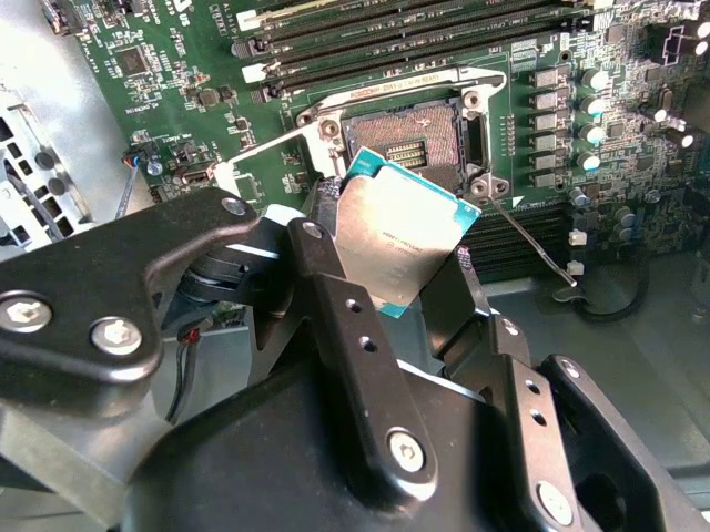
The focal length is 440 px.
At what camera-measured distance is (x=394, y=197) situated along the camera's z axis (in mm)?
140

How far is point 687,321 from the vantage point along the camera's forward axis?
217mm

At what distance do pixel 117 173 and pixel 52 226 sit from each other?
4.7cm

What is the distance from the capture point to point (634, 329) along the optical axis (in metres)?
0.22

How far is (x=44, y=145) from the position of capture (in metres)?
0.25

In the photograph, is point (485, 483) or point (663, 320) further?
point (663, 320)

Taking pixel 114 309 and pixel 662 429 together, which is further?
pixel 662 429

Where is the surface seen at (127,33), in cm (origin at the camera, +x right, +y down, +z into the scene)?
(-10.5, -10.7, 20.2)

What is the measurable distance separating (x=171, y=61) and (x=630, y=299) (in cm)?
26.8

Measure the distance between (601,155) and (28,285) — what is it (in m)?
0.25

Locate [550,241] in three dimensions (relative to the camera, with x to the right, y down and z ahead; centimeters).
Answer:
(11.4, -1.3, 25.3)

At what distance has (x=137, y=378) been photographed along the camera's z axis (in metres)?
0.06

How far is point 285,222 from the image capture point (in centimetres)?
12.0

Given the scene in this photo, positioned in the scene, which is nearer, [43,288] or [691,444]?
[43,288]

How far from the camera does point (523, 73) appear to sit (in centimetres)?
20.6

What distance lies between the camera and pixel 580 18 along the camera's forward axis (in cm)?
18.5

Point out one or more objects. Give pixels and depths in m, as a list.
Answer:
- cpu [405,233]: 0.147 m

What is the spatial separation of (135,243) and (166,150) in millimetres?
174
